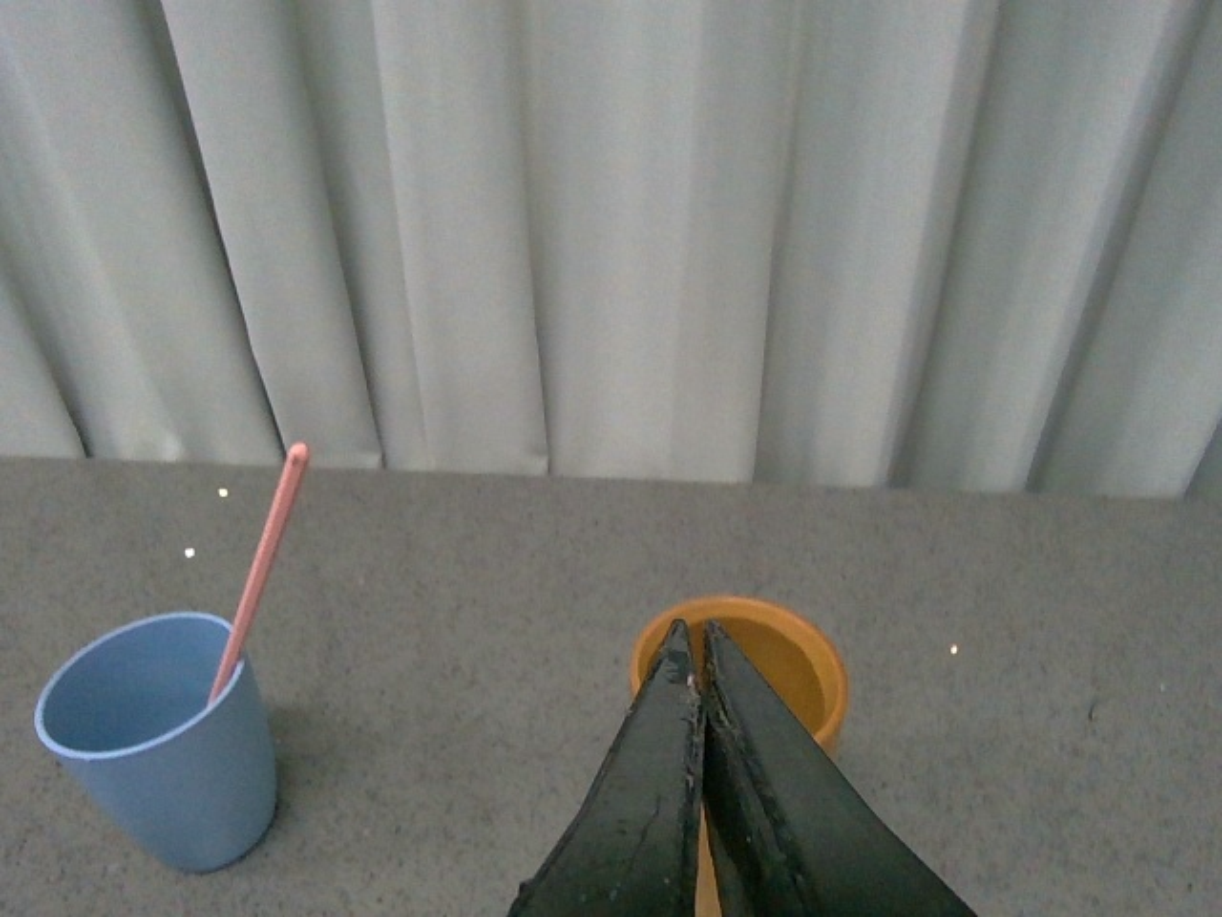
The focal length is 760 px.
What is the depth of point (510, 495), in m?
0.603
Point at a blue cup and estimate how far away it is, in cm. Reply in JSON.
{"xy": [180, 768], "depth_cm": 30.9}
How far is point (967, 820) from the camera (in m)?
0.370
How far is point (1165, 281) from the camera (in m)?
0.560
